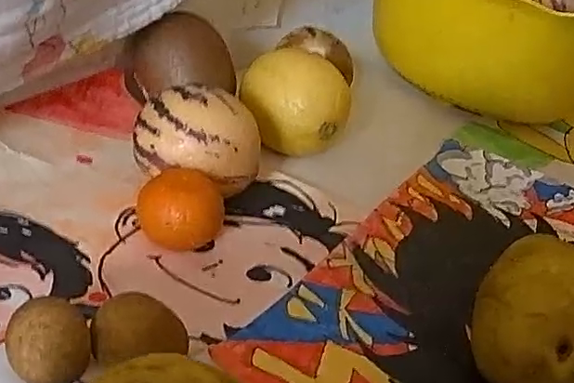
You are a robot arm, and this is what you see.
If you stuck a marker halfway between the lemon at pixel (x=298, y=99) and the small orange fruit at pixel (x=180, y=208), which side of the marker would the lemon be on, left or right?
right
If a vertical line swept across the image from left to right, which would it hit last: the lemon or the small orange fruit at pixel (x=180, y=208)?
the lemon
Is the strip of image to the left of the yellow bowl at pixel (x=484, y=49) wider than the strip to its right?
yes
